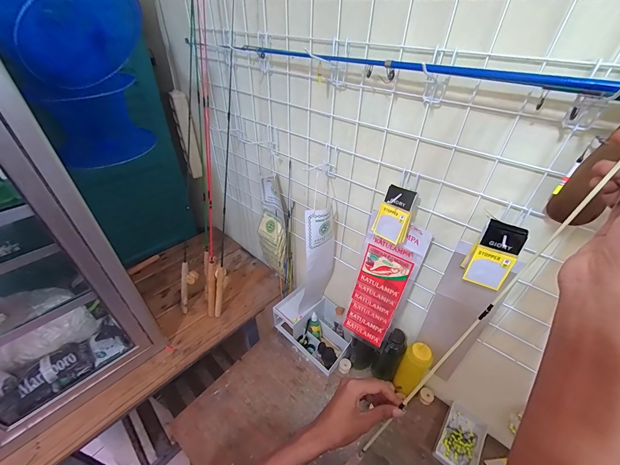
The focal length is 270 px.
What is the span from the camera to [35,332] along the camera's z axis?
1.906 ft

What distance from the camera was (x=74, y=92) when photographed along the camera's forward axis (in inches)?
20.08

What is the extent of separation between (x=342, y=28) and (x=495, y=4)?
0.218m

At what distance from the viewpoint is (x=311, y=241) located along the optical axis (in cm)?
61.1

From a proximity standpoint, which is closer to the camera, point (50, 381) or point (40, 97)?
point (40, 97)

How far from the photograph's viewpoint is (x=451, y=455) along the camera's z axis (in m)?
0.622

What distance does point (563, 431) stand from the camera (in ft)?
0.624

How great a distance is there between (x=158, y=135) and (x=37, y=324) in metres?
0.562

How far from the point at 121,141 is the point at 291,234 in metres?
0.519

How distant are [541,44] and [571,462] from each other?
402 mm

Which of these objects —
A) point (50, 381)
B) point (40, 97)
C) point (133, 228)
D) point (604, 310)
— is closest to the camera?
point (604, 310)

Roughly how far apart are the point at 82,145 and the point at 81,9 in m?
0.294

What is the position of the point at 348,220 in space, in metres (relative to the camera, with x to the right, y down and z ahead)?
(0.090, -0.028, 0.644)

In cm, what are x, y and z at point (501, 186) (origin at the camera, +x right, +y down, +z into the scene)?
(28.6, -6.8, 40.7)

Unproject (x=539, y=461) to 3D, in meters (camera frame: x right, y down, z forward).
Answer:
(0.168, 0.167, 0.199)

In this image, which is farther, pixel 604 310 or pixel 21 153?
pixel 21 153

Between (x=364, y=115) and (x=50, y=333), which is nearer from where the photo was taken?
(x=364, y=115)

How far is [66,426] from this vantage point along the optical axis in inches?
23.03

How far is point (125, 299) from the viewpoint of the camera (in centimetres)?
62.6

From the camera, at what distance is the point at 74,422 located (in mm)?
592

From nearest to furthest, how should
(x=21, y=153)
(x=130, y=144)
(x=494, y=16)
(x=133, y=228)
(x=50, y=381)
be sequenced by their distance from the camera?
(x=494, y=16)
(x=21, y=153)
(x=50, y=381)
(x=130, y=144)
(x=133, y=228)

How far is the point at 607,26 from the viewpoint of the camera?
0.278 m

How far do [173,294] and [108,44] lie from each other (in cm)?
65.3
